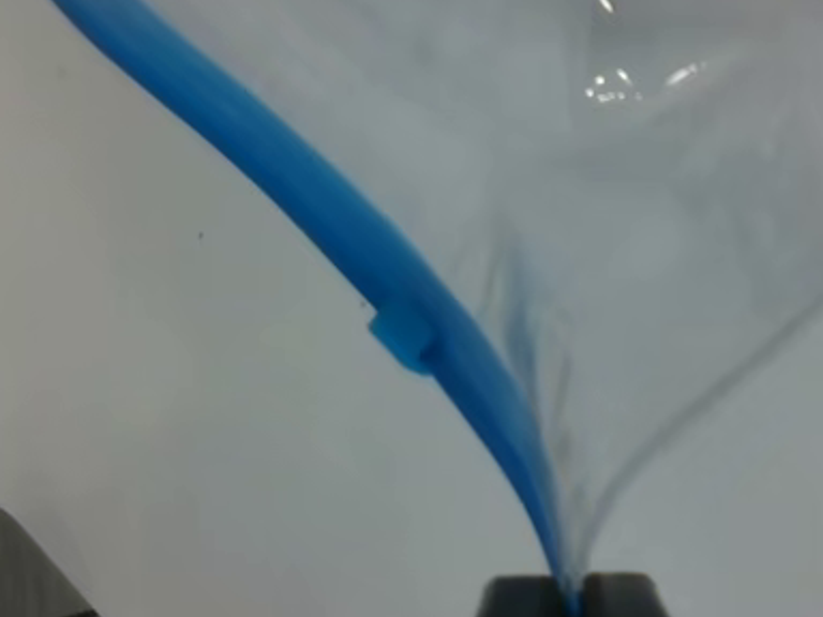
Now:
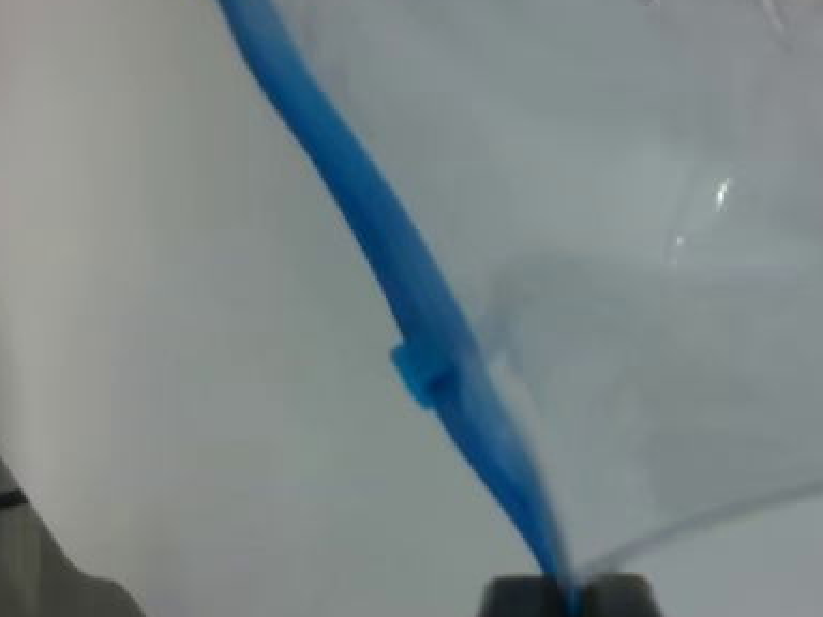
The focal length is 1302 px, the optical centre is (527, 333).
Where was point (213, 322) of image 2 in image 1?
[39, 224]
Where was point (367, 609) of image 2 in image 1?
[233, 505]
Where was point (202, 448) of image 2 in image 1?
[52, 360]
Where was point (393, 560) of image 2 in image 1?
[249, 452]
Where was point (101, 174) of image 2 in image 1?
out of view
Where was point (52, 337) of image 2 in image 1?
out of view
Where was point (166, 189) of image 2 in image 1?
out of view
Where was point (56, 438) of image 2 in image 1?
out of view
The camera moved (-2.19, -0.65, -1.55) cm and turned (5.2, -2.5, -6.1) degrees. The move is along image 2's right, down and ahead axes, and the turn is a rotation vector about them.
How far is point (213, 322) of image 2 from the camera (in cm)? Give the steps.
Match in image 1: (39, 224)
Lens distortion: small
With the camera's turn undone = (39, 224) rotated by (-5.2, 2.5, 6.1) degrees = (113, 296)
Parallax in x = 113 − 213 = -100 px
Pixels from centre = 113 − 527 = -414 px
Depth = (focal length × move right − pixels from centre × move ahead) / parallax = (1302 × (-2.19) − (-414) × (-1.55)) / (-100) = (-2851.38 − 641.7) / (-100) = -3493.08 / (-100) = 34.9 cm
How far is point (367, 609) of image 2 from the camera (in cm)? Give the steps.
Match in image 1: (233, 505)
Lens distortion: small
With the camera's turn undone = (233, 505) rotated by (-5.2, 2.5, 6.1) degrees = (265, 595)
Parallax in x = 265 − 367 = -102 px
Pixels from centre = 265 − 527 = -262 px
Depth = (focal length × move right − pixels from centre × move ahead) / parallax = (1302 × (-2.19) − (-262) × (-1.55)) / (-102) = (-2851.38 − 406.1) / (-102) = -3257.48 / (-102) = 31.9 cm
